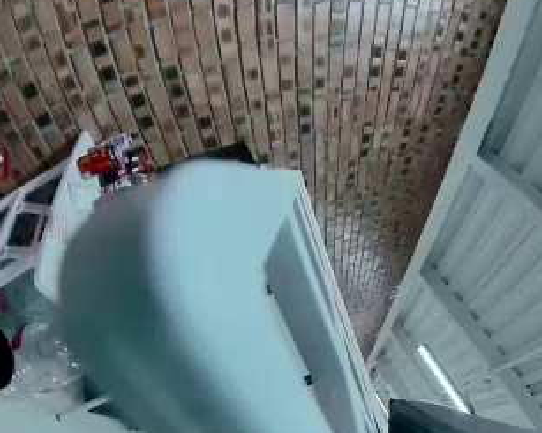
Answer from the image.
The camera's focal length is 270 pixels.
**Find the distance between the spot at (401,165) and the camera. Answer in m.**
1.398m, roughly.

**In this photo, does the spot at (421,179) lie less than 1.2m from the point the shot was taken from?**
No.

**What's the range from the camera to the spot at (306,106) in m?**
That's 1.043m.

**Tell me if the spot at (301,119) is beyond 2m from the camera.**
No.

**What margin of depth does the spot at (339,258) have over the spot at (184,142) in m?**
The spot at (339,258) is farther by 0.817m.

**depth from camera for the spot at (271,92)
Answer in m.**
I'd say 0.975m.

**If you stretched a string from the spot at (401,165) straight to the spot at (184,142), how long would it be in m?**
Best guess: 1.092m.

